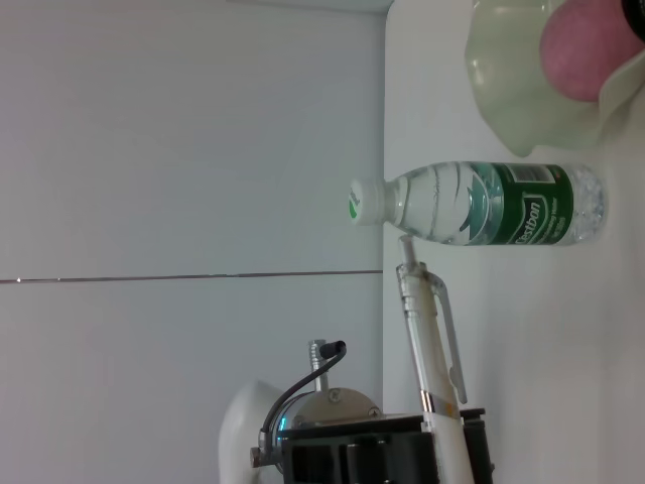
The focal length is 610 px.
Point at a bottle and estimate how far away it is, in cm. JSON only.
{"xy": [454, 202], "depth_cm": 41.1}
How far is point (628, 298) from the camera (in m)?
0.410
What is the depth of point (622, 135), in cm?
41.7
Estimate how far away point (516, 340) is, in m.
0.544
